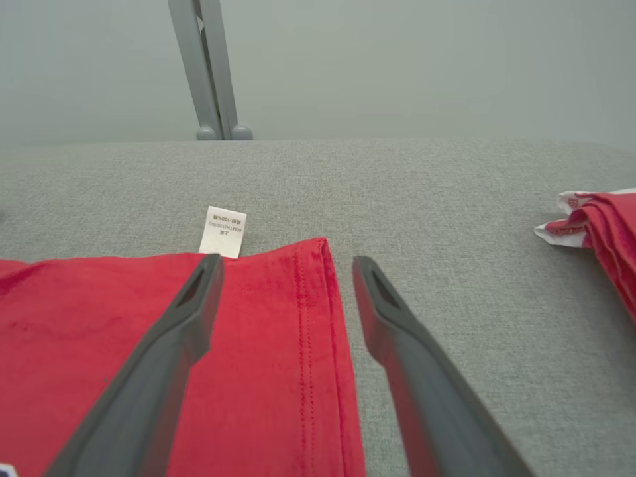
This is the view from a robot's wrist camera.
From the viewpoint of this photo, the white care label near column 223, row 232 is 0.210 m away.
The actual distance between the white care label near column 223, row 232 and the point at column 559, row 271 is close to 0.215 m.
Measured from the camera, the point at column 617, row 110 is 0.634 m away.
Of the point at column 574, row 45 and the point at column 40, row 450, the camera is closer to the point at column 40, row 450.
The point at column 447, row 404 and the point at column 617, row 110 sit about 0.811 m from each other.
